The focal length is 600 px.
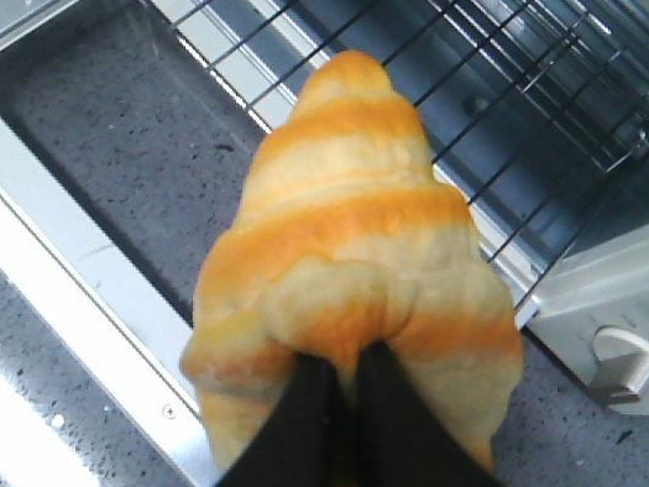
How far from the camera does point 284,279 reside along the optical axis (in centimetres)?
11.3

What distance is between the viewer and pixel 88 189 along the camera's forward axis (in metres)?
0.305

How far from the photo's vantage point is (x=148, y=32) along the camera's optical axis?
334 millimetres

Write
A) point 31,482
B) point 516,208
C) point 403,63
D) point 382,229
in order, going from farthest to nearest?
1. point 403,63
2. point 516,208
3. point 31,482
4. point 382,229

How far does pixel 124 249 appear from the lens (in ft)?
0.986

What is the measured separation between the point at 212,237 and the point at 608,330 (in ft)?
0.618

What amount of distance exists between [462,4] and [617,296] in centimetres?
19.4

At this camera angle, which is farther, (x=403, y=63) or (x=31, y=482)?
(x=403, y=63)

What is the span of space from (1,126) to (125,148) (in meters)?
0.058

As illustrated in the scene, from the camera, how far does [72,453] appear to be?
0.893 feet

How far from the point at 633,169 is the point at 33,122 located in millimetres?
299

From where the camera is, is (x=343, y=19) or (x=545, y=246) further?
(x=343, y=19)

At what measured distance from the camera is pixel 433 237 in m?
0.120

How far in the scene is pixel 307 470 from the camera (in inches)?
2.95

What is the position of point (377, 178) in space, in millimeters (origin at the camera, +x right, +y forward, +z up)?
(11, 124, 13)

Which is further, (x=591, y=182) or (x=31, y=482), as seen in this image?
(x=591, y=182)

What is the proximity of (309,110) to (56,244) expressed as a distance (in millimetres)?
170

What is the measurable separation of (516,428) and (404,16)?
229 mm

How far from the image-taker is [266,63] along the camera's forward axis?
29.8 centimetres

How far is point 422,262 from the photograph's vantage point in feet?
0.388

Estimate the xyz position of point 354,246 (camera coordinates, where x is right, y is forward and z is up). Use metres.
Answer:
(0.006, 0.115, -0.001)

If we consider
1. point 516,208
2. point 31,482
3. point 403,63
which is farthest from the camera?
point 403,63

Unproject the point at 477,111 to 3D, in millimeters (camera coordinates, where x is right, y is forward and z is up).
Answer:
(82, 321, 71)
